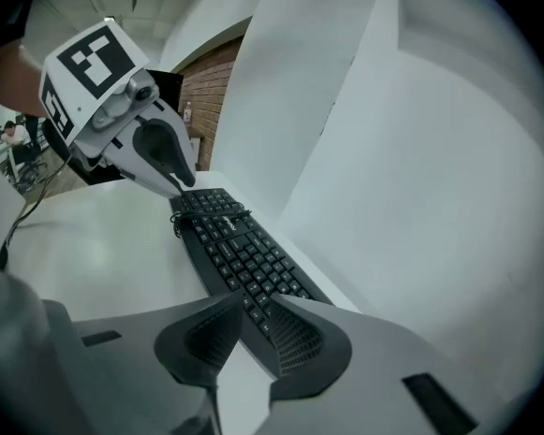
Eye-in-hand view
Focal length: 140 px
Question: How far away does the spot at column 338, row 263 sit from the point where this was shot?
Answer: 27.3 cm

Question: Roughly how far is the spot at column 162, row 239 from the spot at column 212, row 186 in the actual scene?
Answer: 23.2 cm

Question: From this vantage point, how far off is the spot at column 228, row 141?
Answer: 43.7 cm

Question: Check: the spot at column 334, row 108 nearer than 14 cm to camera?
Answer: no

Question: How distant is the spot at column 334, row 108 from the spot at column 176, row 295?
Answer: 40.8 cm

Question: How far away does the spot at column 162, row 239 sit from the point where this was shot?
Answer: 20.6 cm

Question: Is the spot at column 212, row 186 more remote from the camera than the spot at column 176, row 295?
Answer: yes

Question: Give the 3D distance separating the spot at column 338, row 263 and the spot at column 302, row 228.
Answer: 10.5 cm

